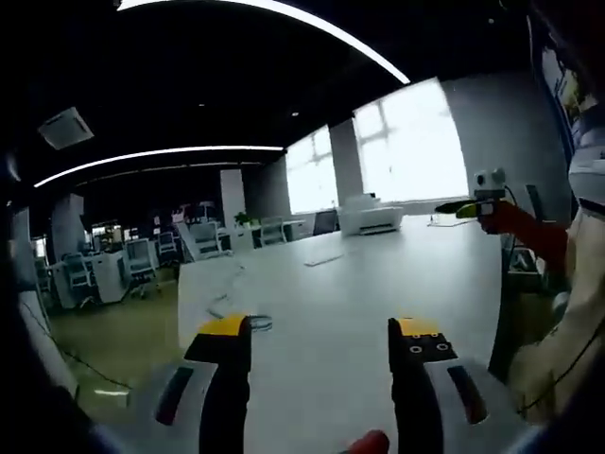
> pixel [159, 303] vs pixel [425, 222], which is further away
pixel [159, 303]
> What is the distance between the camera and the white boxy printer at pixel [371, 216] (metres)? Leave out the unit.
1.29
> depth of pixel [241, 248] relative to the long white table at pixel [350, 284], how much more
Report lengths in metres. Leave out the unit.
2.67
